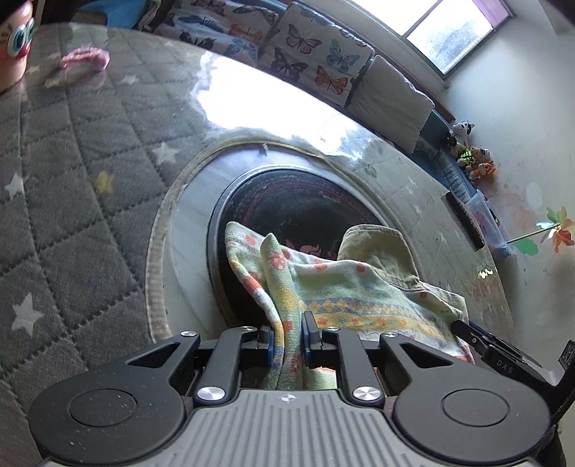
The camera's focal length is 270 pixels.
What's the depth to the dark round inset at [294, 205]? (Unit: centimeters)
Estimated at 25.2 centimeters.
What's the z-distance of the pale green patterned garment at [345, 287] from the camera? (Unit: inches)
I'd estimate 7.7 inches.
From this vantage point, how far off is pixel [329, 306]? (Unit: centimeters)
Approximately 18.4 centimeters.
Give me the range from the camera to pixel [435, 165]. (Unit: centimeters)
The camera is 185.1 centimeters from pixel [435, 165].
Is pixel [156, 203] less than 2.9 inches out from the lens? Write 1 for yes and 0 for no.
0
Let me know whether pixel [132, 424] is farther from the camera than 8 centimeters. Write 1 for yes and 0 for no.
0
